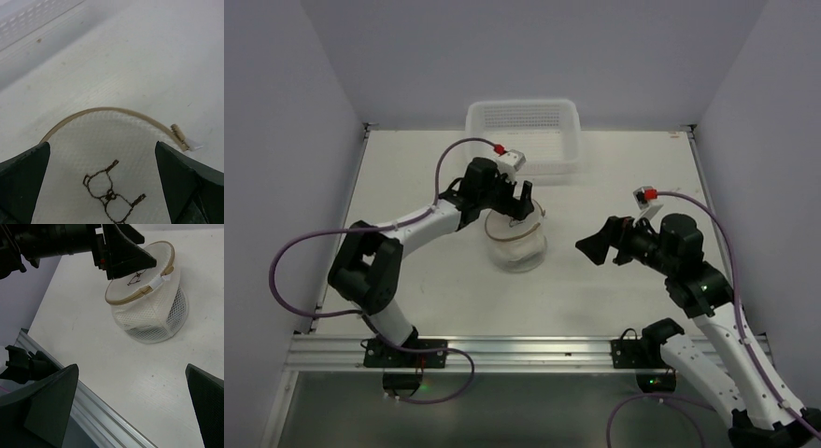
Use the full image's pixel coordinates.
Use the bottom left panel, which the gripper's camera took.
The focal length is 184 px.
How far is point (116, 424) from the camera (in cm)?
40.8
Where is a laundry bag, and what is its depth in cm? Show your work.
Pixel: (150, 312)
Edges: (111, 308), (180, 284)
Apparent size = √((180 - 111)² + (308 - 284)²) = 73 px
Real size ≈ 13.4 cm
Depth = focal length × real size / apparent size = 184 × 13.4 / 73 = 33.8 cm
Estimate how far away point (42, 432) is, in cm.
8.9
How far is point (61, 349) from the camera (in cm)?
59.2
